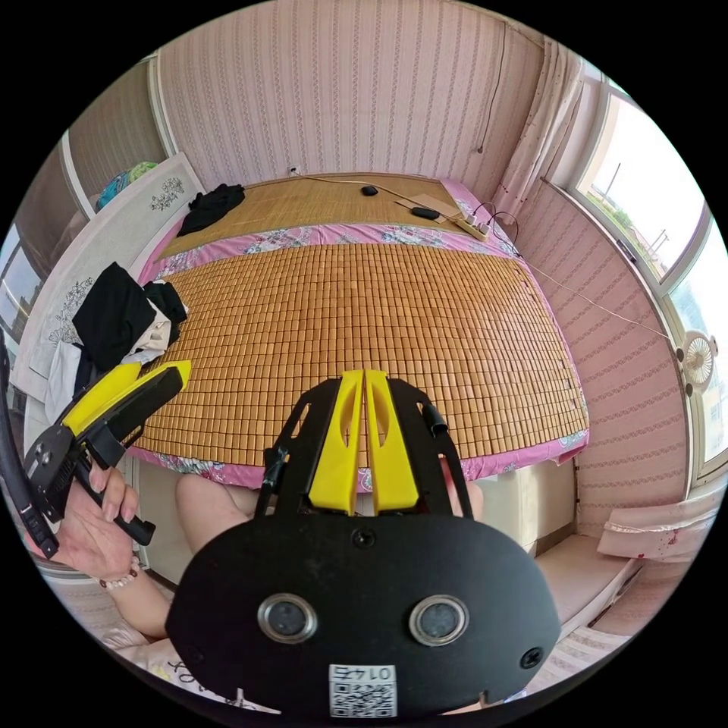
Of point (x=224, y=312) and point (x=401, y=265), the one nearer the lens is point (x=224, y=312).
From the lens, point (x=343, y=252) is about 86.2 centimetres away.
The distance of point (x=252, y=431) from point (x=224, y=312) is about 49.4 centimetres.
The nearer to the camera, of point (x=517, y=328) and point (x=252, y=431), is point (x=252, y=431).
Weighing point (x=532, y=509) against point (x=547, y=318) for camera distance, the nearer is point (x=547, y=318).
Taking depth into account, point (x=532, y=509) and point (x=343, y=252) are 190.0 centimetres apart.
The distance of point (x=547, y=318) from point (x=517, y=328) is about 26.6 centimetres.
